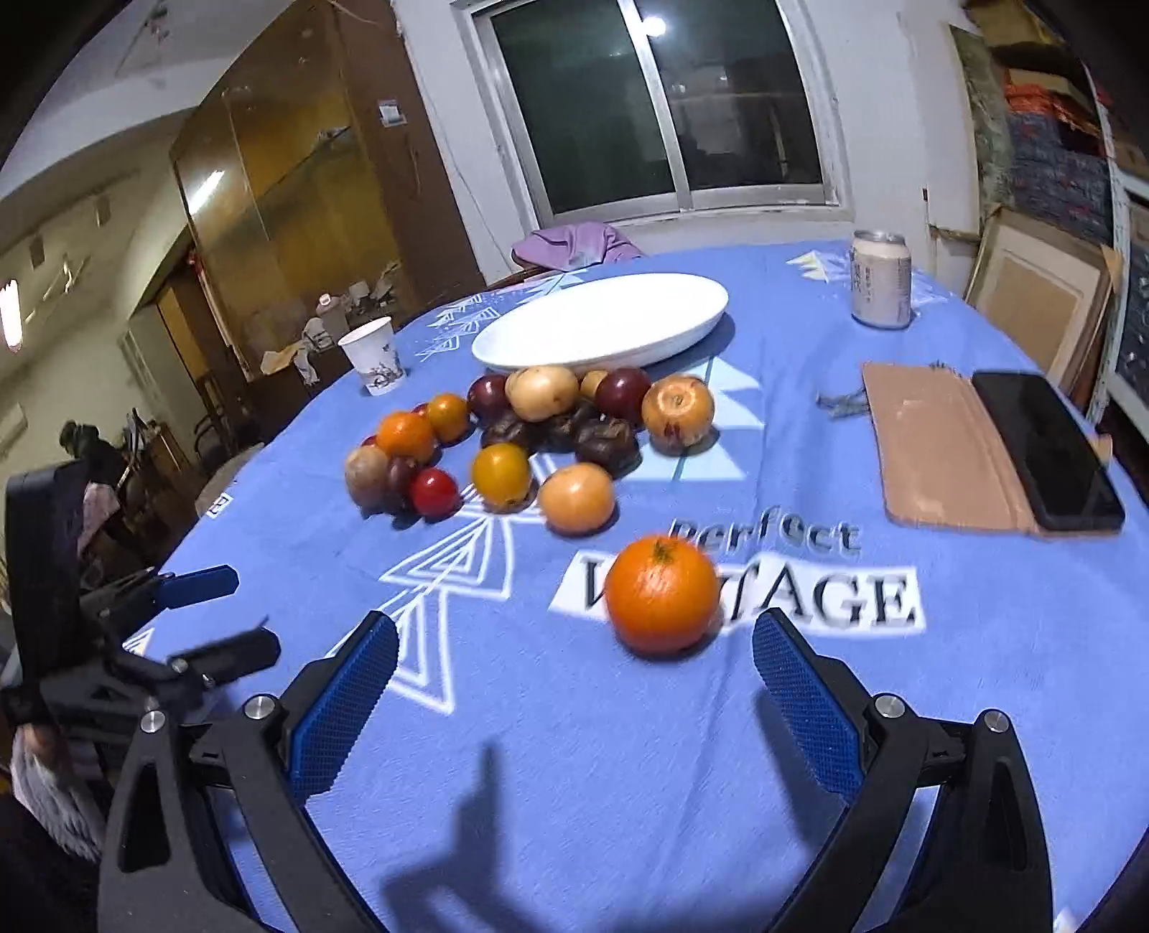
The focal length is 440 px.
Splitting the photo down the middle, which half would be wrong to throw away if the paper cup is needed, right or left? left
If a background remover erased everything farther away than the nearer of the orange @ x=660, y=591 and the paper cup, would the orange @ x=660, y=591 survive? yes
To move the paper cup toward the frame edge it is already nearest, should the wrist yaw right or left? right
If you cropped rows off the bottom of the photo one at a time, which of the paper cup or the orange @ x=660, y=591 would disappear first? the orange
